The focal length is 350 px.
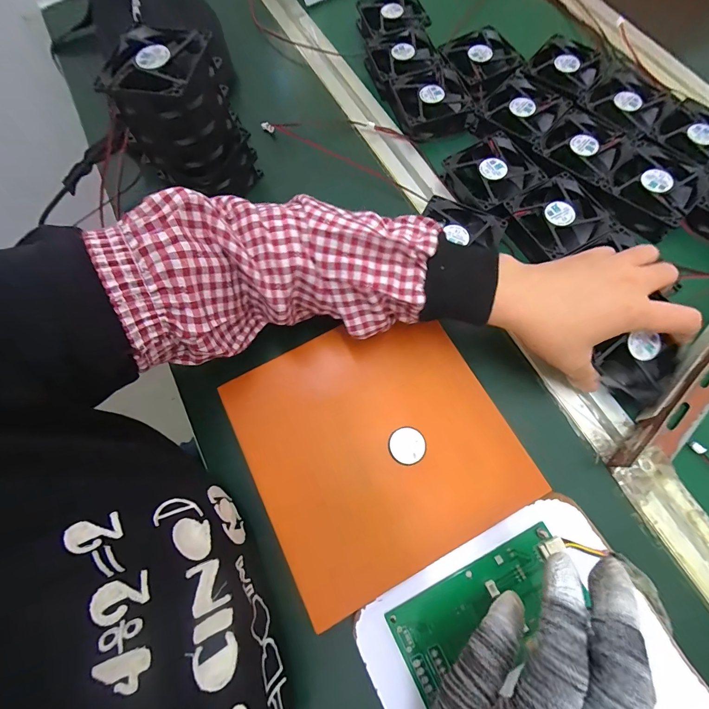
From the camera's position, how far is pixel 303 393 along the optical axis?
30.5 cm

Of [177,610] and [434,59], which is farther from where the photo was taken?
[434,59]

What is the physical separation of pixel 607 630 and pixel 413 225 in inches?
9.98

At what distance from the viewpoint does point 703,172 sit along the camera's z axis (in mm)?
353

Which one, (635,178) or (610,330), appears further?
(635,178)

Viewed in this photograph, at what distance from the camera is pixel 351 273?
240 mm

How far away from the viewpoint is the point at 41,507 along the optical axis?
174mm

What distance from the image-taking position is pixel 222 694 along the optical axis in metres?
0.190

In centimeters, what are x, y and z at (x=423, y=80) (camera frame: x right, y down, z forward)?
(8.3, -32.8, 42.4)

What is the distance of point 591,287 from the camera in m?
0.245

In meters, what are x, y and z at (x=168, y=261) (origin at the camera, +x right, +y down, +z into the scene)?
(-0.109, -0.054, 0.207)

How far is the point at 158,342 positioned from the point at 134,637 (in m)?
0.152

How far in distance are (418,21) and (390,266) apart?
41.5 centimetres

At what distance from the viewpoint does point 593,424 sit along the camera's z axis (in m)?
0.305

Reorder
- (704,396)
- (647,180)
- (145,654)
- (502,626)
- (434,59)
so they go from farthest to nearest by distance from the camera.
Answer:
(434,59) > (647,180) > (704,396) > (502,626) > (145,654)

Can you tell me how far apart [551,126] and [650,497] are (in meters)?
0.381

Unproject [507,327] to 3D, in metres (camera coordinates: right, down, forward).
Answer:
(0.109, -0.019, 0.253)

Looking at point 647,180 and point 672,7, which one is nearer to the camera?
point 647,180

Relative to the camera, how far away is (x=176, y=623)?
7.37 inches

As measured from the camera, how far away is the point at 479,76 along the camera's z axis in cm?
42.1

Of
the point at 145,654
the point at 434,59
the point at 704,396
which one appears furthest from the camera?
the point at 434,59

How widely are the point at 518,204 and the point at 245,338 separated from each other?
298 millimetres

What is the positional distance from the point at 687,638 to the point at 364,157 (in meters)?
0.518
